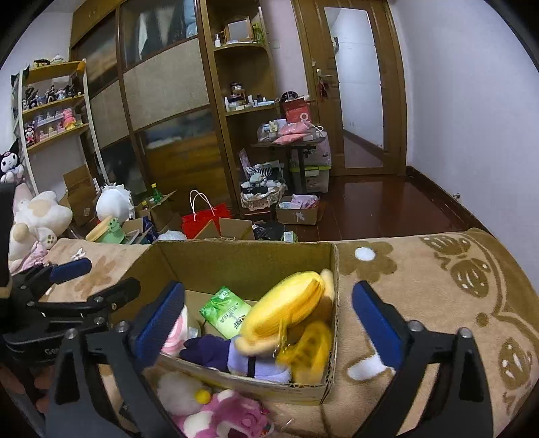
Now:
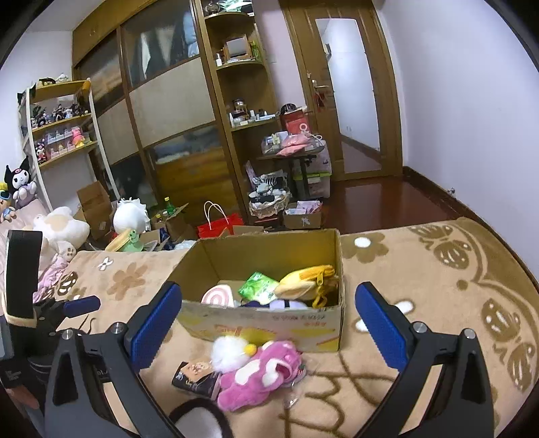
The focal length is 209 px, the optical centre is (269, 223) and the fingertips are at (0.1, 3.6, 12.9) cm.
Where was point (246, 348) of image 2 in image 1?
[197, 395]
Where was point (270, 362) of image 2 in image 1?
[223, 425]
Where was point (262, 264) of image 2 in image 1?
[233, 278]
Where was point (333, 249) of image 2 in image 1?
[327, 265]
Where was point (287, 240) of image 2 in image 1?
[265, 250]
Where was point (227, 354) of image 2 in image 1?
[176, 393]
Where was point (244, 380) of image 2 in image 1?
[192, 434]
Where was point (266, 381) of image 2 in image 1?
out of view
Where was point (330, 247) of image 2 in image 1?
[323, 262]
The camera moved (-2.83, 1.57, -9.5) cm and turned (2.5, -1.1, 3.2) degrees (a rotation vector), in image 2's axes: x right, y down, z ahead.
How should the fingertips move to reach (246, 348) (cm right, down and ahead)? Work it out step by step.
Match in image 1: (197, 395)
Lens distortion: too large to triangulate
Estimated depth: about 23.0 cm
Right of the camera: about -2.8 cm
Down from the camera: about 15.9 cm
From the fingertips = (right, down, depth) - fingertips = (-2.8, 15.9, 23.0) - (0.1, 3.6, 12.9) = (-2.9, 12.3, 10.1) cm
Between the fingers? no
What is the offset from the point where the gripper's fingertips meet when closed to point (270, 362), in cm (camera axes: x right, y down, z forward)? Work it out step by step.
Match in image 1: (223, 425)
Lens distortion: too large to triangulate
Estimated depth: about 19.5 cm
Right of the camera: about 0.2 cm
Down from the camera: about 15.5 cm
From the fingertips = (right, down, depth) - fingertips = (0.2, 15.5, 19.5) - (0.1, 3.6, 12.9) = (0.1, 11.9, 6.6) cm
Between the fingers? no
